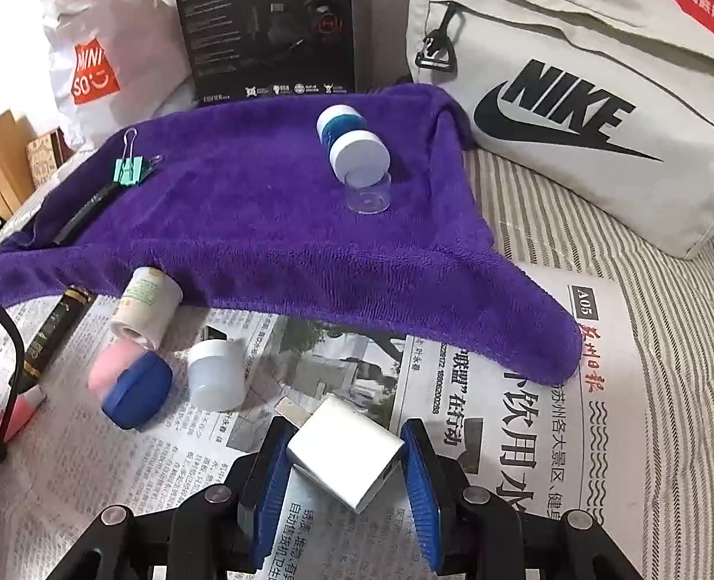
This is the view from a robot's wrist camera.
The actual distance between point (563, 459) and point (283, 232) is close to 179 millimeters.
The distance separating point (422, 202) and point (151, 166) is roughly 239 millimeters.
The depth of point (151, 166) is 268 millimeters.
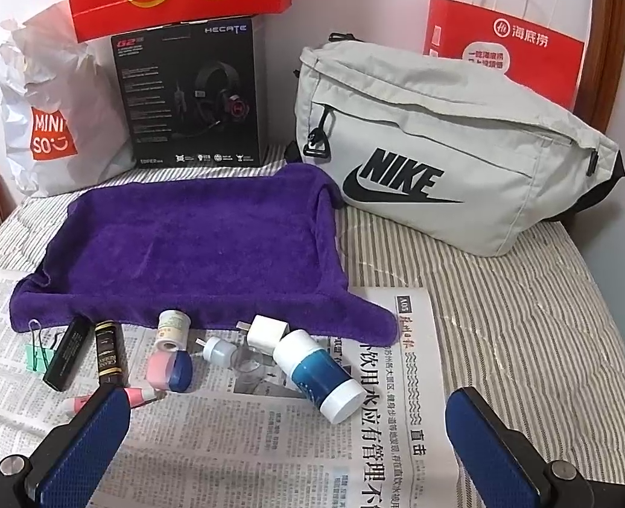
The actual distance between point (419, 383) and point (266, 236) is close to 234 millimeters.
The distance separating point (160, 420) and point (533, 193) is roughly 420 millimeters.
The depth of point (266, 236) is 424 millimeters.
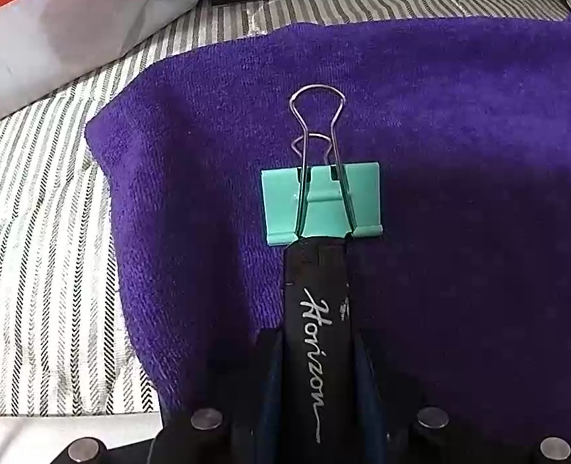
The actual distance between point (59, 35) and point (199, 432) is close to 206 millimeters.
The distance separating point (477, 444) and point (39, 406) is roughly 147 millimeters.
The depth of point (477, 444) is 63 millimeters.
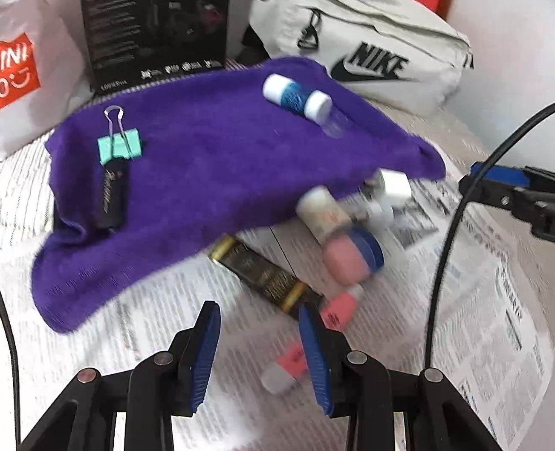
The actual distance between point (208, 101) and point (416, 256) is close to 278 millimeters.
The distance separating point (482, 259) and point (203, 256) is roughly 265 millimeters.
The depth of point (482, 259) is 207 millimeters.
